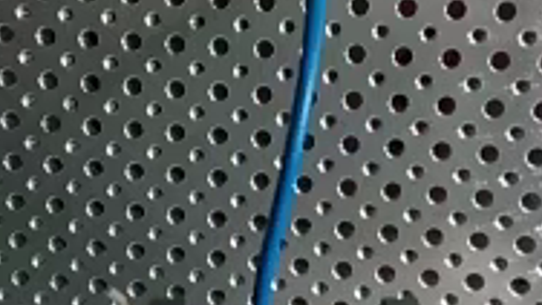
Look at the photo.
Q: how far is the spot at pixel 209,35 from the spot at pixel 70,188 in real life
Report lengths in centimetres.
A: I'd say 10.1 centimetres.
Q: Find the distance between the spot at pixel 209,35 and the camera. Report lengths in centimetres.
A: Depth: 38.5 centimetres.
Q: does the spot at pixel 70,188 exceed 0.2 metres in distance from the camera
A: Yes
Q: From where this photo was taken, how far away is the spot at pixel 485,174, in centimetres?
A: 38.0 centimetres.
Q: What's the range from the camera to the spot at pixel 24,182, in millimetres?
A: Roughly 417 millimetres from the viewpoint.
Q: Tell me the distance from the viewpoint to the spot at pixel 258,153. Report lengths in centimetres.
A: Maybe 39.4 centimetres.
